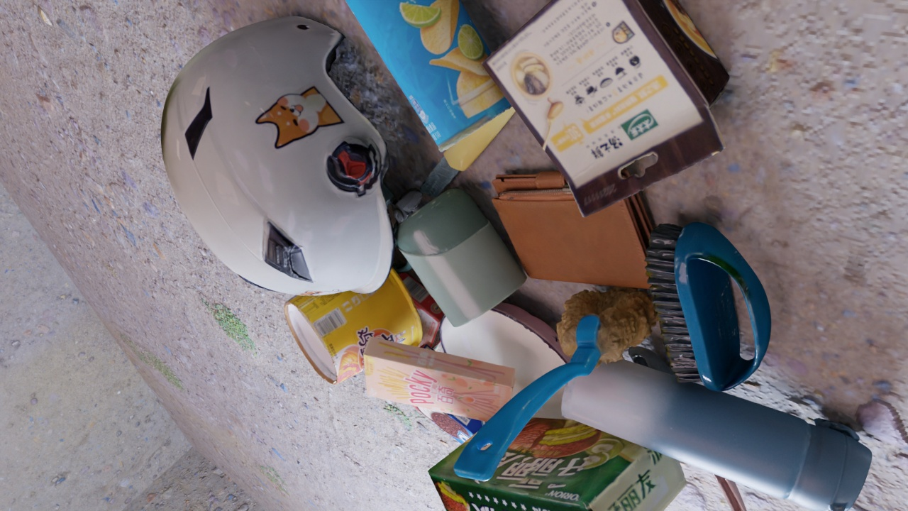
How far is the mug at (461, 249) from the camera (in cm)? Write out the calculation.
Edges: (424, 205), (495, 306)
True size: about 11.5 cm
Size in pixels = sqrt((495 - 424)^2 + (306 - 205)^2) = 123 px
Focal length: about 650 px
Depth = focal length * true size / size in pixels = 650 * 11.5 / 123 = 60.8 cm
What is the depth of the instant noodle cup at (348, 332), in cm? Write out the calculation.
Edges: (300, 348), (411, 297)
True size: about 14.0 cm
Size in pixels = sqrt((411 - 300)^2 + (348 - 297)^2) = 122 px
Depth = focal length * true size / size in pixels = 650 * 14.0 / 122 = 74.6 cm
